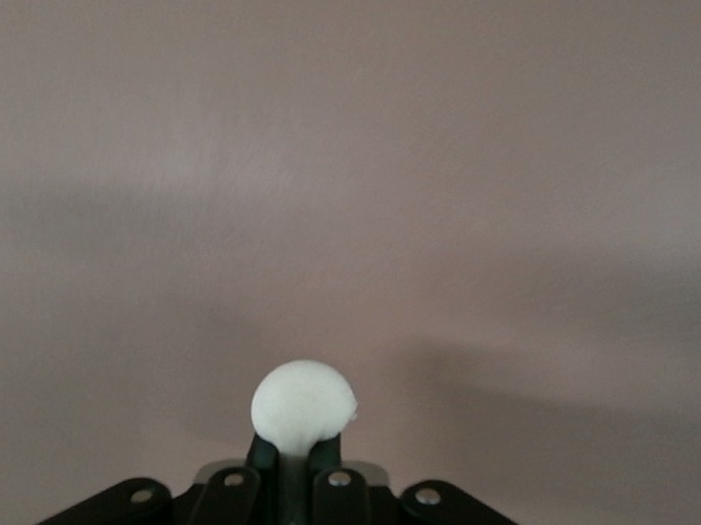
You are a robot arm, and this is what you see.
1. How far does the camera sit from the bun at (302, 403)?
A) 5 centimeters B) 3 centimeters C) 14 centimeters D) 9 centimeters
C)
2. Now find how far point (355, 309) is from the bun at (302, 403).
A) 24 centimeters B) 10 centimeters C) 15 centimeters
B)
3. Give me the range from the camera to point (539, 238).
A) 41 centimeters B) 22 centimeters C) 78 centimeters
B)
